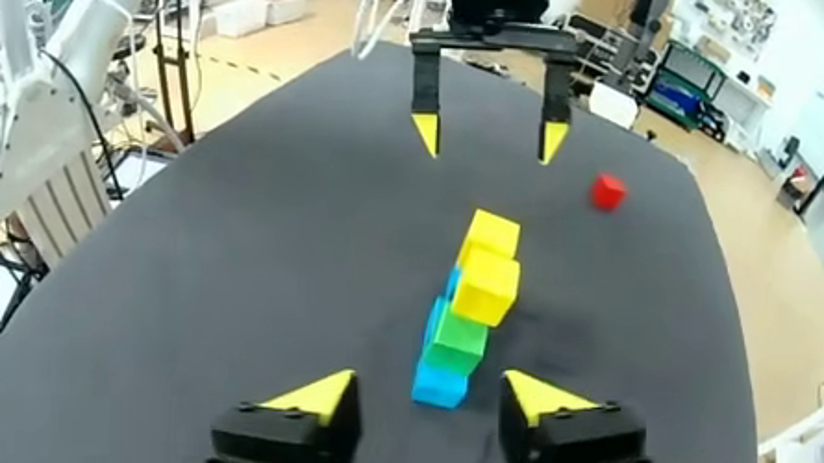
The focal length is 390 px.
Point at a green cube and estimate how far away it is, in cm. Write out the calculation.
Position in the image: (454, 349)
Edge pixels: (431, 331), (484, 347)
Apparent span = √((484 - 431)² + (347 - 331)²) = 55 px
Real span ≈ 3.2 cm
Depth = focal length × real span / apparent span = 390 × 3.2 / 55 = 22.7 cm
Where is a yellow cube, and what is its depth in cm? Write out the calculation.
Position in the image: (487, 289)
Edge pixels: (475, 321), (498, 254)
Apparent span = √((498 - 475)² + (321 - 254)²) = 71 px
Real span ≈ 4.2 cm
Depth = focal length × real span / apparent span = 390 × 4.2 / 71 = 23.1 cm
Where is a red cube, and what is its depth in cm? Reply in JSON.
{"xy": [610, 191], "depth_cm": 44.5}
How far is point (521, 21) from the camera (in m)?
0.259
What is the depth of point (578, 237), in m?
0.406
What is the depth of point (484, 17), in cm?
25.3
